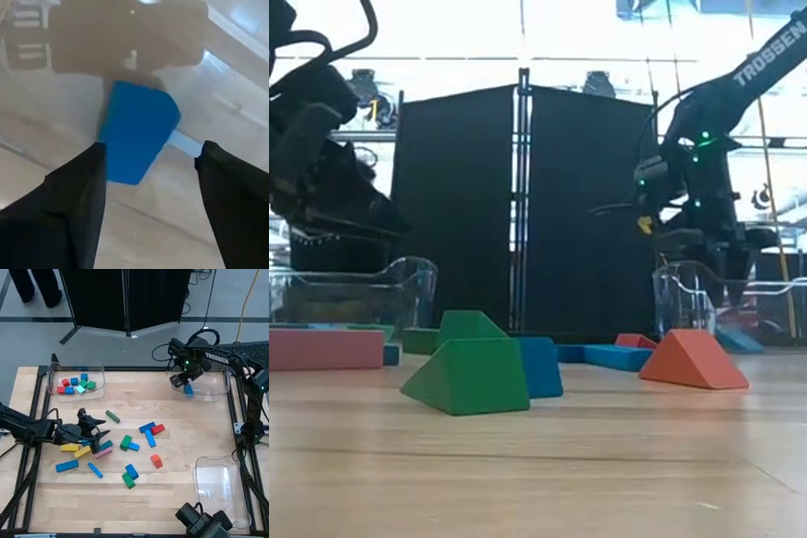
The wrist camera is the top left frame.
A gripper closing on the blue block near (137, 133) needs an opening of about 3 cm.
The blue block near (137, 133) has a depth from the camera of 15 cm.
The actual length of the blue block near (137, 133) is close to 5 cm.
